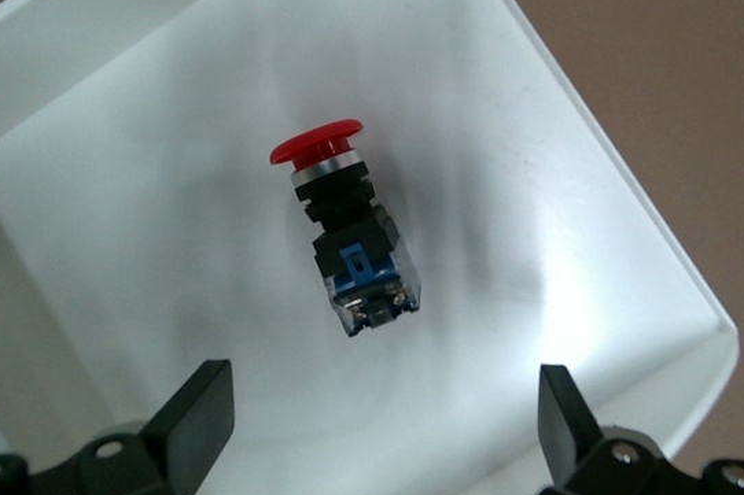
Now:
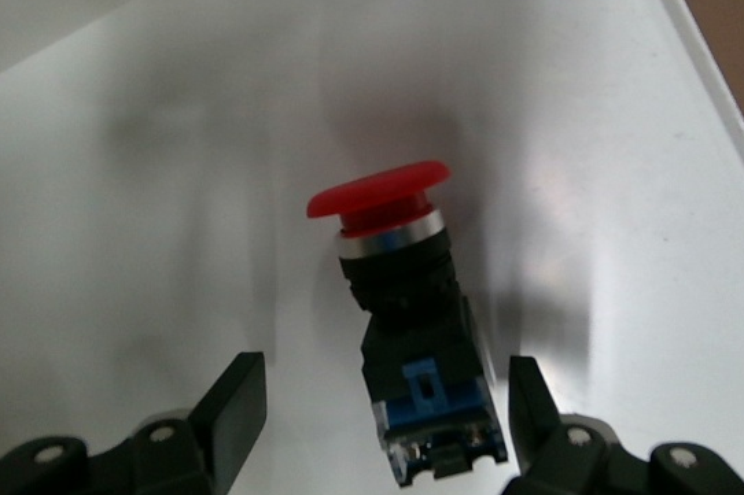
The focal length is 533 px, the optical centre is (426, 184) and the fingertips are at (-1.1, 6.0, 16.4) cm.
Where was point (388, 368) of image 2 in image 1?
[331, 254]
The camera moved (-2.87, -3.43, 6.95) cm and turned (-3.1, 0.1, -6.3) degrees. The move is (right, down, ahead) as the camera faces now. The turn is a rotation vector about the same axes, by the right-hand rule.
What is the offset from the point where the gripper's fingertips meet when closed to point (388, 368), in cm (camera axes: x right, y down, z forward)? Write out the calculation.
Same point in image 1: (331, 254)
Lens distortion: small
With the camera's turn undone = (331, 254) rotated by (3.1, -0.1, 6.3) degrees = (325, 214)
Shift in y = 214 - 368 = -154 px
Pixels from centre = 214 - 184 = 30 px
Depth = (focal length * move down - pixels from centre * move ahead) / shift = (533 * (-3.43) - 30 * 6.95) / (-154) = (-1828.19 - 208.5) / (-154) = -2036.69 / (-154) = 13.2 cm
Right of the camera = (x - centre x) * depth / focal length = (388 - 426) * 13.2 / 533 = -0.9 cm
Down from the camera = (y - centre y) * depth / focal length = (368 - 184) * 13.2 / 533 = 4.6 cm
From the fingertips = (right, down, depth) - fingertips = (-0.9, 4.6, 13.2) - (-1.1, 6.0, 16.4) = (0.2, -1.4, -3.2) cm
Would closing now pinch that exact spot? maybe
